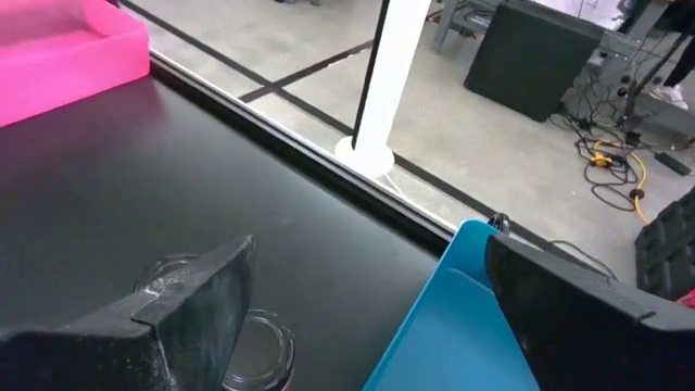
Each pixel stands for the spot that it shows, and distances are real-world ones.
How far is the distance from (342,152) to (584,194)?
4.347 ft

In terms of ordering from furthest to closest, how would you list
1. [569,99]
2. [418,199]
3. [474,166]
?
[569,99] → [474,166] → [418,199]

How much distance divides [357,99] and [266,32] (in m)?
1.00

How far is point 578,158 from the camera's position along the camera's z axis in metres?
2.12

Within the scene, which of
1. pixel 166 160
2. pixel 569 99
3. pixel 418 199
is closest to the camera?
pixel 166 160

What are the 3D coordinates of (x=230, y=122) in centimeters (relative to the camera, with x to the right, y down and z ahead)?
(-15.0, -9.4, 46.3)

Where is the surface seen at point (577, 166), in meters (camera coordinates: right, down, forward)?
(1.359, -0.161, 2.059)

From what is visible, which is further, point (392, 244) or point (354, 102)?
point (354, 102)

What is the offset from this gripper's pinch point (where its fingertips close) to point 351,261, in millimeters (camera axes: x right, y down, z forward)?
(-5, 47, 240)

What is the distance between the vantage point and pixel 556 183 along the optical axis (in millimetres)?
1911

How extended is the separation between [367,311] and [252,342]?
10.2 centimetres

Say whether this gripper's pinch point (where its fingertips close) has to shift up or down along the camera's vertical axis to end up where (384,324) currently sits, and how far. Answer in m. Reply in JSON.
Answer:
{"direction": "down", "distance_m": 0.095}

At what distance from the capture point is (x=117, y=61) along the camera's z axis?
456mm

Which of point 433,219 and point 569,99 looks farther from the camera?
point 569,99

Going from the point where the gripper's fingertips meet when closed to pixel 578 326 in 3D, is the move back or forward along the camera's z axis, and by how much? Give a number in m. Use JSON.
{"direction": "back", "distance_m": 0.038}

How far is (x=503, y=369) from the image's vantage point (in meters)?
0.30

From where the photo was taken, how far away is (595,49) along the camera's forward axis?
194.4 cm

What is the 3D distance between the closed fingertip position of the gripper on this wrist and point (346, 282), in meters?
0.23

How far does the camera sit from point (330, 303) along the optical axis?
1.034 ft

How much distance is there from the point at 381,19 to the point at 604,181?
1615 mm

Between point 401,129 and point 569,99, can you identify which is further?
point 569,99

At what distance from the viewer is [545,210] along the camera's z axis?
174.8 centimetres

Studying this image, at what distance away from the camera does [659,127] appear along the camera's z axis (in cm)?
246.7

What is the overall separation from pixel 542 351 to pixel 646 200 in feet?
8.09

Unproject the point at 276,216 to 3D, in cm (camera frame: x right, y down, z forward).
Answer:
(-7.2, 2.3, 37.2)

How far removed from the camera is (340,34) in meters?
2.76

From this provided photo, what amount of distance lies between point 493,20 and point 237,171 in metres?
2.26
